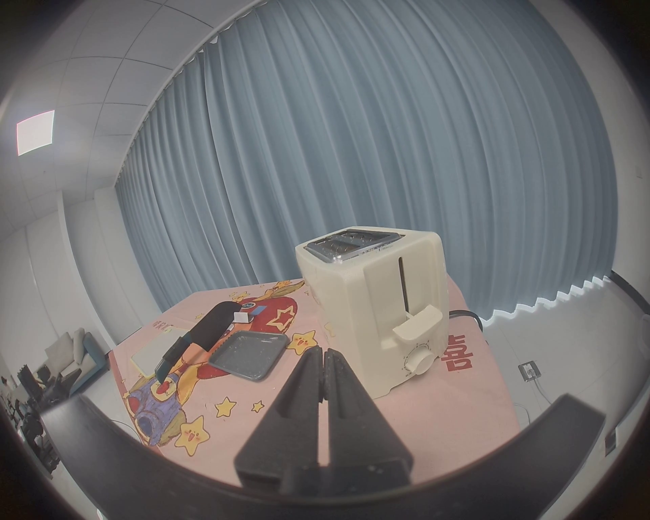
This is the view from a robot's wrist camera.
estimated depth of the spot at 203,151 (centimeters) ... 107.8
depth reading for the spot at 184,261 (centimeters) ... 165.9
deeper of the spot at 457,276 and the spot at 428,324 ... spot at 457,276
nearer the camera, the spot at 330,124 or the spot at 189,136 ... spot at 330,124
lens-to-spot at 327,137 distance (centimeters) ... 84.2
